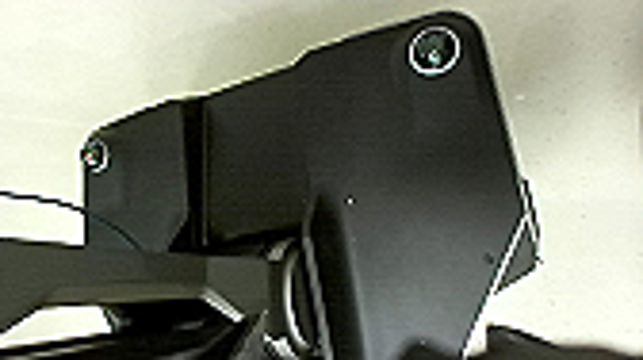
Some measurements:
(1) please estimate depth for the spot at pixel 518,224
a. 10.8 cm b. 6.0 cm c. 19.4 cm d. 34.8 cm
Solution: d. 34.8 cm
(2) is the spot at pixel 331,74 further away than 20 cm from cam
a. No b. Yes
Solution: b. Yes
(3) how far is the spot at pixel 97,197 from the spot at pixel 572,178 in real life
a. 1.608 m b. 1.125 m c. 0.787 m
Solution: c. 0.787 m
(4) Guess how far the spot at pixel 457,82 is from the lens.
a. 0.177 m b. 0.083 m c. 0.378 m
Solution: c. 0.378 m
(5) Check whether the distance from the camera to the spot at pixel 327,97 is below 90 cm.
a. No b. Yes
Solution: b. Yes
